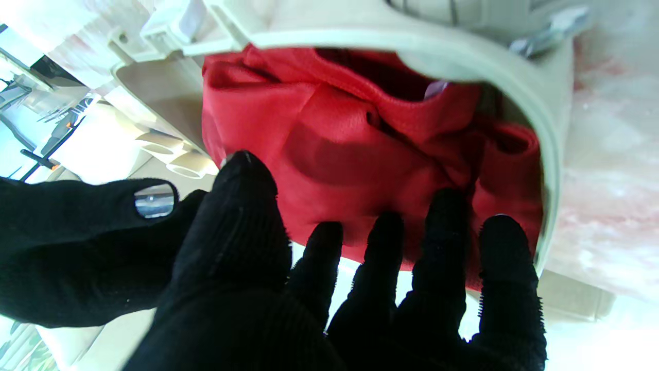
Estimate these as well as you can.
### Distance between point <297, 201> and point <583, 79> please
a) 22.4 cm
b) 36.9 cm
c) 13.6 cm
c

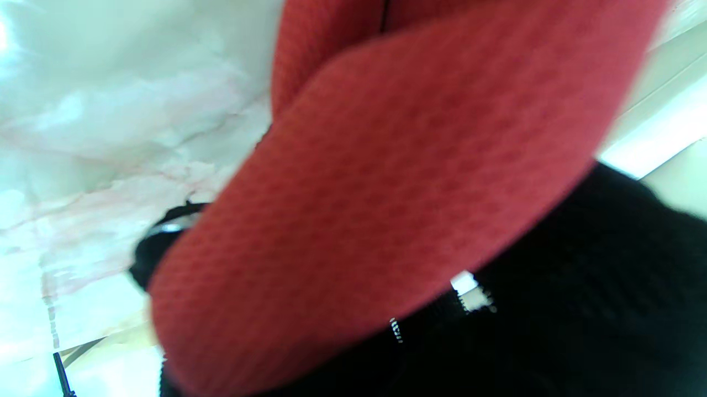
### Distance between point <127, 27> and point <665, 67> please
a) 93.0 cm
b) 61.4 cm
b

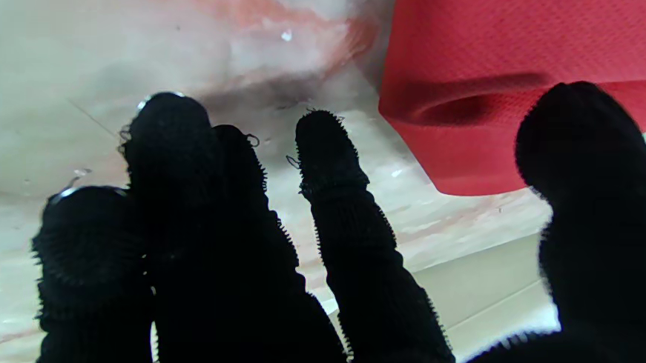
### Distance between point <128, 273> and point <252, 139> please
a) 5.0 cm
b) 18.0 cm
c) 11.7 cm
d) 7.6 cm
d

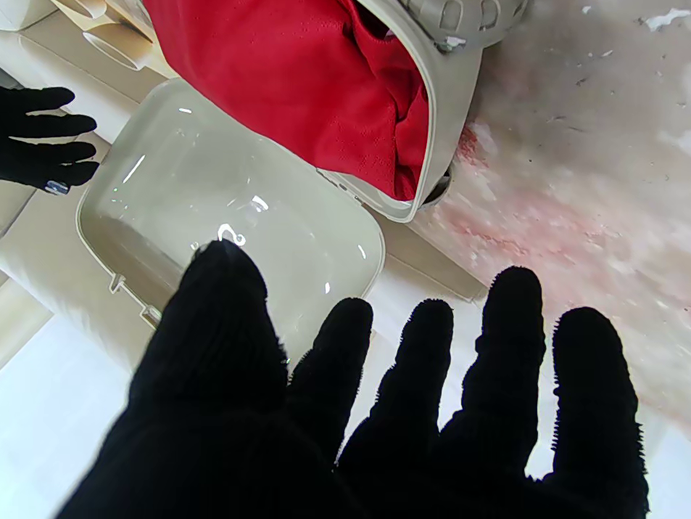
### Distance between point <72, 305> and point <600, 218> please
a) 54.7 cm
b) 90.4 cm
a

